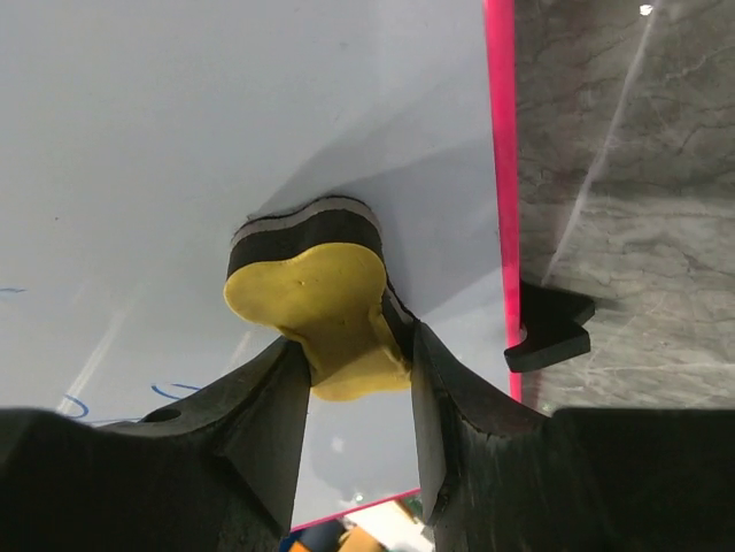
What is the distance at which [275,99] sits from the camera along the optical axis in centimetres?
9.6

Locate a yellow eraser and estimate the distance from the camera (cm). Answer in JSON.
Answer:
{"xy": [316, 304], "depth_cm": 11.5}

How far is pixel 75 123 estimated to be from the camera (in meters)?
0.10

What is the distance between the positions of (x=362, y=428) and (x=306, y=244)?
132 mm

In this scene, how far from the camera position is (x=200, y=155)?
10.3cm

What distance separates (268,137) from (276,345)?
52 millimetres

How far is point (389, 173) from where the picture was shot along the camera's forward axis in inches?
4.40

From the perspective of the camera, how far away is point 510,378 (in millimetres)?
198

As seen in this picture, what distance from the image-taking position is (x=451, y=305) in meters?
0.16

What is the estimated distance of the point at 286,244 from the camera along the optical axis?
0.355 ft

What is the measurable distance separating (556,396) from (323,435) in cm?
13.4

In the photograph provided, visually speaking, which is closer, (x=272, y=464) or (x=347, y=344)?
(x=272, y=464)

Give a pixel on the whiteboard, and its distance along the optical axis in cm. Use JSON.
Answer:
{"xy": [173, 115], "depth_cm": 9.6}

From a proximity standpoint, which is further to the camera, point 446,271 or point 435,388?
point 446,271

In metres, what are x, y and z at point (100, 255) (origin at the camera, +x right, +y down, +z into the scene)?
(-0.075, -0.005, 0.121)

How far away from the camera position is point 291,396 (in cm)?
11.0

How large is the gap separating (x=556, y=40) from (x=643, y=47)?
20 millimetres

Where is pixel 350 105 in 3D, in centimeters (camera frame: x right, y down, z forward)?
(-0.6, -3.7, 9.8)

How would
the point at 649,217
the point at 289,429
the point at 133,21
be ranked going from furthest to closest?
the point at 649,217
the point at 289,429
the point at 133,21
